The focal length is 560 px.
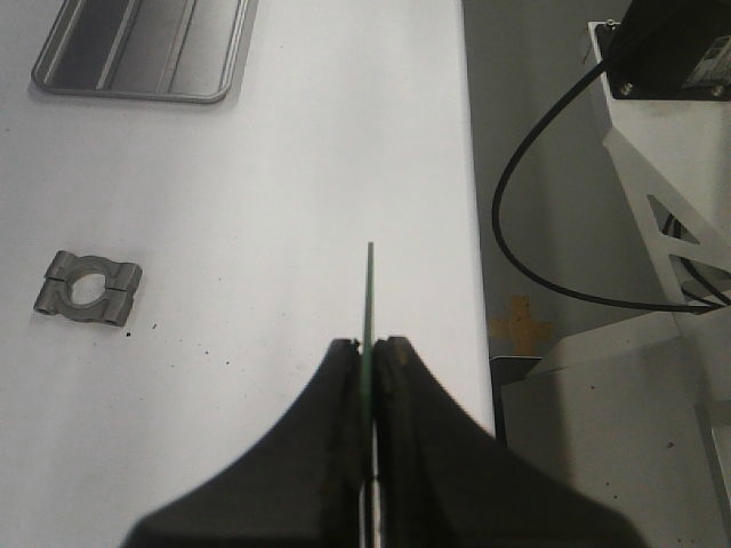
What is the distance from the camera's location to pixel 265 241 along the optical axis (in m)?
0.37

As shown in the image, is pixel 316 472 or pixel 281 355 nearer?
pixel 316 472

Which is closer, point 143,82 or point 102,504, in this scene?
point 102,504

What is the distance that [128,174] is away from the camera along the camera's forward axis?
1.279ft

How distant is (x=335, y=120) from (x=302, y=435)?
364 millimetres

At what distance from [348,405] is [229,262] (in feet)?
0.93

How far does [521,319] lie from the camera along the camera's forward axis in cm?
115.1

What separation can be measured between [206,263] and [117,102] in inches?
6.24

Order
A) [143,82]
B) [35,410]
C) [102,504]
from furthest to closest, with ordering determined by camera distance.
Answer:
[143,82] → [35,410] → [102,504]

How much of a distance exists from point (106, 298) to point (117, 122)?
0.486ft

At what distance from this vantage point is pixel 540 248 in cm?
124.0

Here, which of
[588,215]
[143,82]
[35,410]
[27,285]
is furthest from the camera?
[588,215]

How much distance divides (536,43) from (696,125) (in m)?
1.22

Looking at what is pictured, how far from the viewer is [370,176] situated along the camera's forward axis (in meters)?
0.40

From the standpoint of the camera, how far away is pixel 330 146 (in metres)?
0.41

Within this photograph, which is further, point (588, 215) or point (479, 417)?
point (588, 215)

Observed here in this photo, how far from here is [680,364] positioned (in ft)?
1.95

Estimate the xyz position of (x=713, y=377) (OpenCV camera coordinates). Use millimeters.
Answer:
(335, 124, 545)

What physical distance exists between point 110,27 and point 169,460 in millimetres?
345

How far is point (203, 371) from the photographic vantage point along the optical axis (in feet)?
1.06

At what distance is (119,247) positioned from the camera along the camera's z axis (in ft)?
1.19

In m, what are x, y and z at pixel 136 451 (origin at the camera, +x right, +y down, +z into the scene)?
(-0.123, 0.108, 0.301)

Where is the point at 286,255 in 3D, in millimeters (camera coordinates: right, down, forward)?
(-52, 4, 363)
